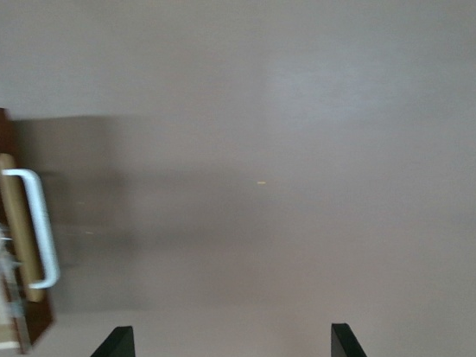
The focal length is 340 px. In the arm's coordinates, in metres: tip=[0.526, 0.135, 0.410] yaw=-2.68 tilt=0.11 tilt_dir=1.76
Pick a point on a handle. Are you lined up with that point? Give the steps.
Handle: pixel (36, 225)
Spot straight below the gripper: (253, 189)
Error right in the image ≈ -0.311 m
Error up in the image ≈ -0.033 m
Image right, in the arm's axes = (cos(yaw), sin(yaw)) = (cos(-2.68), sin(-2.68)) = (-0.895, -0.445)
Image up, in the arm's axes = (-sin(yaw), cos(yaw)) = (0.445, -0.895)
Move = error right × image right + error up × image up = -0.311 × (-0.895, -0.445) + (-0.033) × (0.445, -0.895) = (0.264, 0.168) m
Goal = tip + move = (0.526, 0.135) + (0.264, 0.168) = (0.790, 0.303) m
Length of the move = √(0.264² + 0.168²) = 0.313 m
Lined up (within 0.02 m)? 0.313 ≥ 0.02, so no
